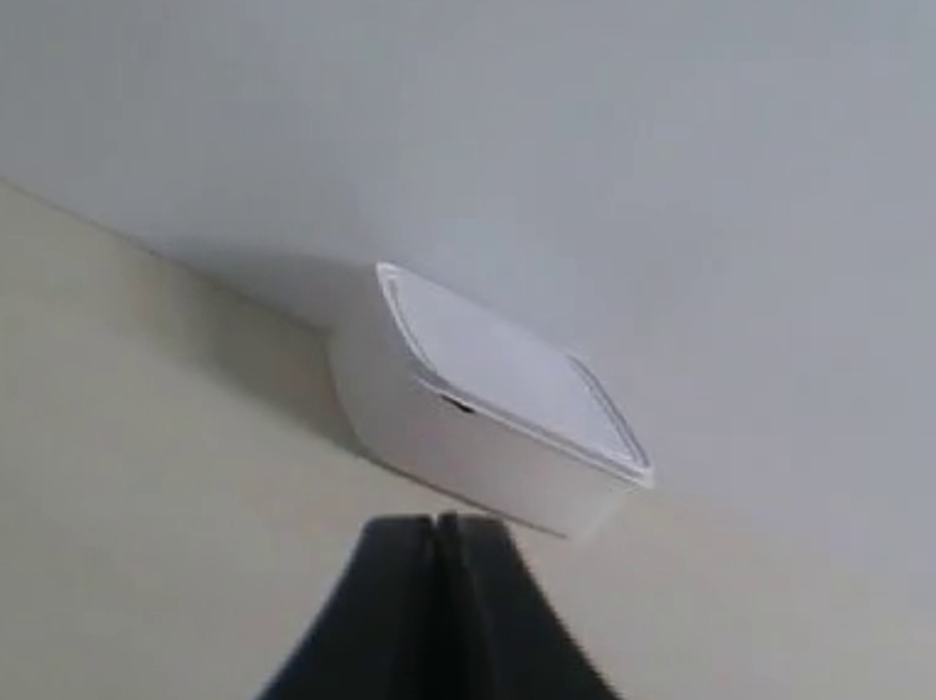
Input: Quick question, how long is the container at (455, 396)?
Output: 20.0 cm
